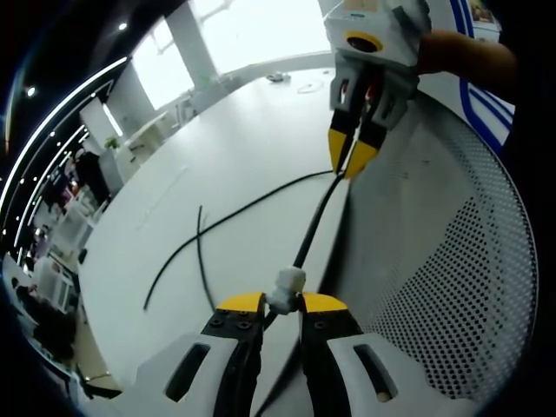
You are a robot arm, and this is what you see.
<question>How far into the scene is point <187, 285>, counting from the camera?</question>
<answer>30.6 cm</answer>
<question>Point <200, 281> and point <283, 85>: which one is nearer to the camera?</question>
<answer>point <200, 281></answer>
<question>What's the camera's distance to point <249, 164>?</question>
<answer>50.1 cm</answer>
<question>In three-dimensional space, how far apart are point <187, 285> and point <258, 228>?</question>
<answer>18.6 cm</answer>
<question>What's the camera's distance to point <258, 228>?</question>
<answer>35.3 cm</answer>
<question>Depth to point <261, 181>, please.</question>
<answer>44.1 cm</answer>
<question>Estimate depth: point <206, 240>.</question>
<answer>36.7 cm</answer>
